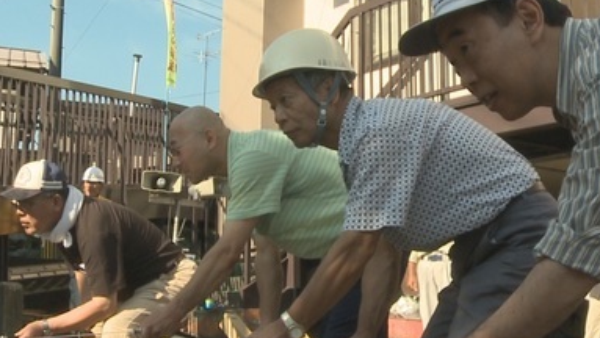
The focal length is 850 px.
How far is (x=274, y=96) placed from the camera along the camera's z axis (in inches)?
117

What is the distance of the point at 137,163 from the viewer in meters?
11.9

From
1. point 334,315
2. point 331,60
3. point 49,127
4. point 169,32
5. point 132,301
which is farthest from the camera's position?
point 169,32

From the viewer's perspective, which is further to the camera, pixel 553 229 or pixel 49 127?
pixel 49 127

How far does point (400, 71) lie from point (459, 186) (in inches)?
259

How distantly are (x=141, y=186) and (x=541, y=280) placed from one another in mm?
10178

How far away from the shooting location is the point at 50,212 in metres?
4.52

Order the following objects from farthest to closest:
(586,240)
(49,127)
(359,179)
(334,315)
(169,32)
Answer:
(169,32) > (49,127) > (334,315) > (359,179) > (586,240)

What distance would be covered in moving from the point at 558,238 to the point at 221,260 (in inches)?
82.7

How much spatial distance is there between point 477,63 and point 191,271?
11.3ft

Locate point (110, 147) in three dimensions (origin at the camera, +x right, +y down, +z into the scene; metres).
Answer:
(-2.47, -0.27, 11.45)

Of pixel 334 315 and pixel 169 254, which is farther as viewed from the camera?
pixel 169 254

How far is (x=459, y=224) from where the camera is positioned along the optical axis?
8.38ft

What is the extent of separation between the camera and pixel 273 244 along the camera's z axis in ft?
13.6

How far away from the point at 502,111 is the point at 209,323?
5988 millimetres

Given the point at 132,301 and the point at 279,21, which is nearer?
the point at 132,301

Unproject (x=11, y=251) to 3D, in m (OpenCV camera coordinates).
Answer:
(-4.44, 1.28, 13.61)

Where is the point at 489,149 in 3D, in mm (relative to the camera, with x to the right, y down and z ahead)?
(588, -61, 2614)

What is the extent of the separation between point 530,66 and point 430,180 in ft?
2.56

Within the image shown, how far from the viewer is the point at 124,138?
38.4ft

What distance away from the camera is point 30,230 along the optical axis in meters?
4.60

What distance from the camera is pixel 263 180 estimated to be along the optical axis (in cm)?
361

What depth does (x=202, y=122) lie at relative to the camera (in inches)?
153
